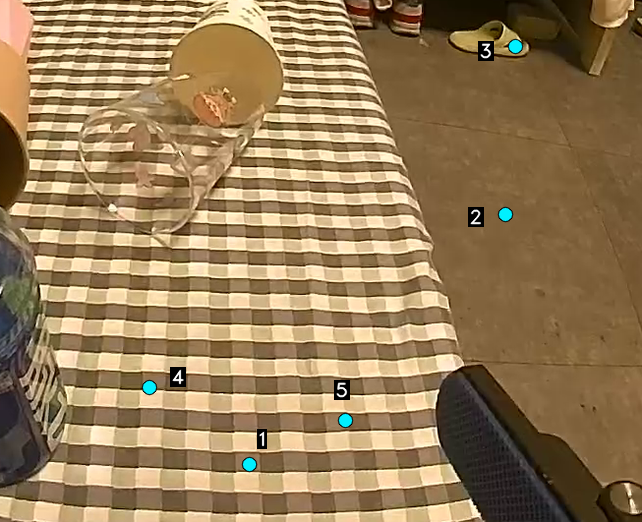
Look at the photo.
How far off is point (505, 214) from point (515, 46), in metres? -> It comes to 0.683 m.
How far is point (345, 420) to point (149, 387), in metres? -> ~0.088 m
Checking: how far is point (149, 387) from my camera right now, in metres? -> Roughly 0.259 m from the viewpoint.
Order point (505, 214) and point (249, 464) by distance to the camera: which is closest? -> Closer: point (249, 464)
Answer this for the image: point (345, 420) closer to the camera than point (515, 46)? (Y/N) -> Y.
